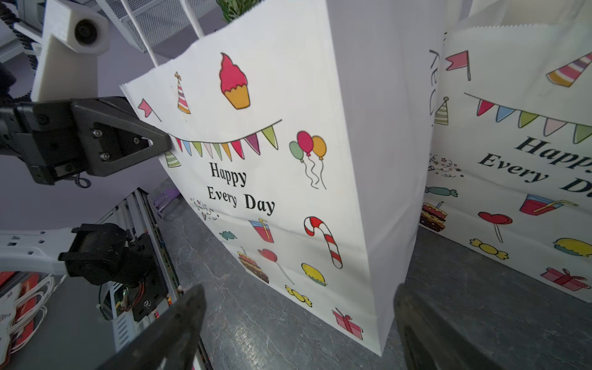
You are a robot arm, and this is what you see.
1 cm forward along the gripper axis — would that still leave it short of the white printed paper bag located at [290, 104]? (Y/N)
Y
